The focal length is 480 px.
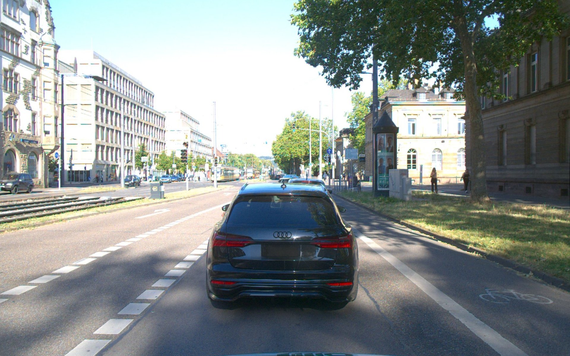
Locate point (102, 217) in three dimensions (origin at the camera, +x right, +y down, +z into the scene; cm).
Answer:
(-646, 141, 1651)

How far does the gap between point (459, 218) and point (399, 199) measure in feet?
30.1

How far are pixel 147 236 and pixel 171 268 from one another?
409 cm

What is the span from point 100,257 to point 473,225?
9.92 m

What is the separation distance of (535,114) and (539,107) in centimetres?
53

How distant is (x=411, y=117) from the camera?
2518 inches

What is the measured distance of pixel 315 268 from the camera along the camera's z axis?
5126mm

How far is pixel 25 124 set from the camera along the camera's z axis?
161 feet

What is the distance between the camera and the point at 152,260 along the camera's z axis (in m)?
8.66

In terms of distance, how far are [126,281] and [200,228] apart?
6948 mm

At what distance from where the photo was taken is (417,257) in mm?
9331

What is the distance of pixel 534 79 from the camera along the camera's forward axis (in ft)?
90.5

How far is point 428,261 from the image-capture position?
8.91 m

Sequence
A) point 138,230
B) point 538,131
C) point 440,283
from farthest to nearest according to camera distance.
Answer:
1. point 538,131
2. point 138,230
3. point 440,283

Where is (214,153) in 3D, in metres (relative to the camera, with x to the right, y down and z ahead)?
(-7.81, -2.17, 49.82)

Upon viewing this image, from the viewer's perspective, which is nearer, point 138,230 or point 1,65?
point 138,230

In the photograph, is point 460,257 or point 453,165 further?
point 453,165

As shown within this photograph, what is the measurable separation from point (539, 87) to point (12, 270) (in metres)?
26.8

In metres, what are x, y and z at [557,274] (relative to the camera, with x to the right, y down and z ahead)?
(4.04, 1.43, 7.22)

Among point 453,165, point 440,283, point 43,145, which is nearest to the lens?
point 440,283

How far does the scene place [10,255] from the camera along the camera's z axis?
882 centimetres

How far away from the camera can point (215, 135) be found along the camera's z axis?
165 ft

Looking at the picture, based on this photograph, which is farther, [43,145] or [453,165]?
[453,165]
